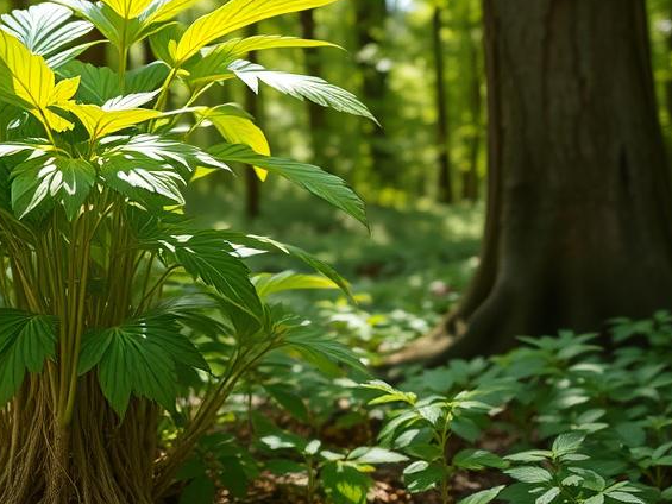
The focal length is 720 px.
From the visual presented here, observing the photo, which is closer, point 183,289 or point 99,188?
point 99,188

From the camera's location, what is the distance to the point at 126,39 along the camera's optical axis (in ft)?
5.32

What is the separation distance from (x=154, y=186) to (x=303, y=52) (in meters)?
14.1

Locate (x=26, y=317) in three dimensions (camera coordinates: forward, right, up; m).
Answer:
(1.52, -0.69, -0.15)

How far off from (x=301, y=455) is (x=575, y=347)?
3.32 ft

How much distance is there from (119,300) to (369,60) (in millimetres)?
12447

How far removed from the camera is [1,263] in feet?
5.55

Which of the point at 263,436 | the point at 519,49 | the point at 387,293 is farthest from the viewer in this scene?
the point at 387,293

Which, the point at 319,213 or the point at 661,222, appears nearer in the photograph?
the point at 661,222

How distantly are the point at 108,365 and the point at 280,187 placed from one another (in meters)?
16.2

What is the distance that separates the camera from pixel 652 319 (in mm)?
3459

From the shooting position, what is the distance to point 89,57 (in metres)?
5.51

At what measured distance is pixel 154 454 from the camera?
1.91m

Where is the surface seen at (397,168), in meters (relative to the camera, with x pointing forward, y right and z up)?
(15.66, 1.24, 1.82)

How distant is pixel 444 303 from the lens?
15.0ft

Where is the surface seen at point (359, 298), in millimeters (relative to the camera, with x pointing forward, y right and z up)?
(2526, 67, -157)

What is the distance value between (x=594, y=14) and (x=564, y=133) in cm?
59

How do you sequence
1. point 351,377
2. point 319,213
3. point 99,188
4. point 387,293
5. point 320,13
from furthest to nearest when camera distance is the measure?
point 320,13 > point 319,213 > point 387,293 > point 351,377 > point 99,188

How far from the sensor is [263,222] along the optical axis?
32.4 feet

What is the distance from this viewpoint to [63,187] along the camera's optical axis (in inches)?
51.8

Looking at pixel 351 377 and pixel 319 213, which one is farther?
pixel 319 213

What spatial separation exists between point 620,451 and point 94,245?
1.70 m

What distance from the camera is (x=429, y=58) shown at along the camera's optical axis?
1698 centimetres
